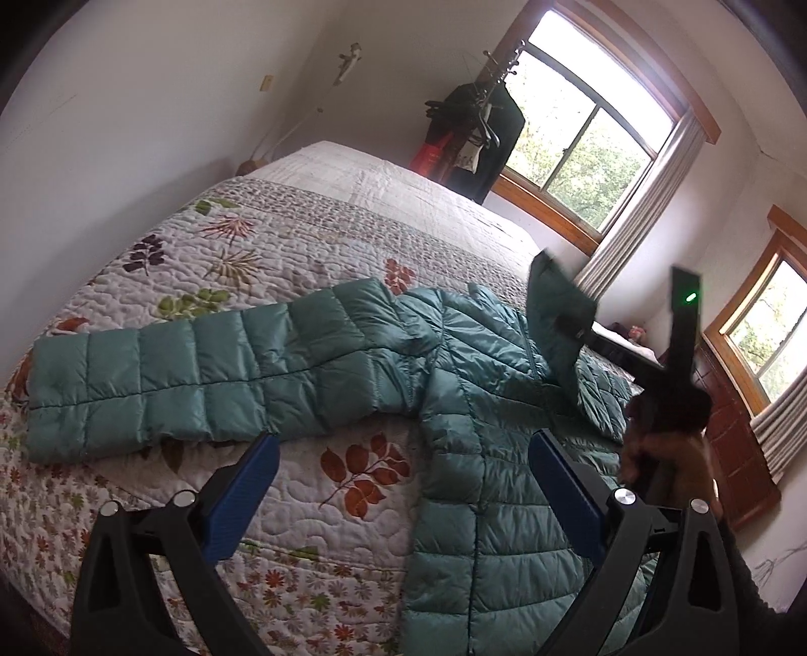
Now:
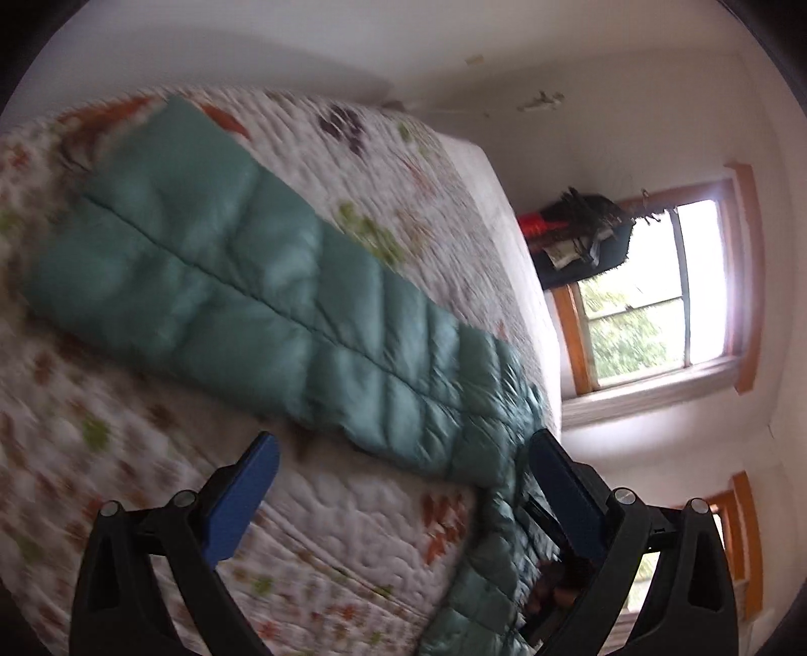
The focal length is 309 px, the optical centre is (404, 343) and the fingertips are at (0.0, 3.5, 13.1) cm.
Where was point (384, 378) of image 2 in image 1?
[206, 389]
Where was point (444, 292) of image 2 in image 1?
[285, 288]
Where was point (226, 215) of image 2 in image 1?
[80, 371]
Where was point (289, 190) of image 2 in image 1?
[109, 332]
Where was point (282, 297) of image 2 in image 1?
[122, 387]
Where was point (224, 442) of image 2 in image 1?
[129, 479]
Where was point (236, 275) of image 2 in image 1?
[96, 394]
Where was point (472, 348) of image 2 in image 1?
[305, 313]
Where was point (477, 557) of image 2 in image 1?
[429, 486]
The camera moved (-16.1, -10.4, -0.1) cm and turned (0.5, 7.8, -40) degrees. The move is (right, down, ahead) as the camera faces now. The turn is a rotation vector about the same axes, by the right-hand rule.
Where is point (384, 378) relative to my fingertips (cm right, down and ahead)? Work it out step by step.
In image 1: (206, 389)
Lens distortion: too large to triangulate
Estimated depth ≈ 18.9 cm
Right of the camera = (x - centre x) * depth / focal length = (384 - 404) * 18.9 / 309 = -1.2 cm
Down from the camera = (y - centre y) * depth / focal length = (378 - 343) * 18.9 / 309 = 2.1 cm
Offset = (right, down, depth) - fingertips = (-1.2, 2.1, 18.9) - (0.0, 3.5, 13.1) = (-1.2, -1.4, 5.8) cm
If I closed now, would that point be between the fingertips? no
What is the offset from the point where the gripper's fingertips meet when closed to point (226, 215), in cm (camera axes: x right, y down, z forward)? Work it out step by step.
In image 1: (80, 371)
Lens distortion: too large to triangulate
Estimated depth ≈ 11.5 cm
Right of the camera ≈ -8.1 cm
Down from the camera ≈ -5.8 cm
Offset = (right, down, depth) - fingertips = (-8.1, -5.8, 11.5) - (0.0, 3.5, 13.1) = (-8.1, -9.3, -1.6) cm
If I closed now, would that point be between the fingertips? no
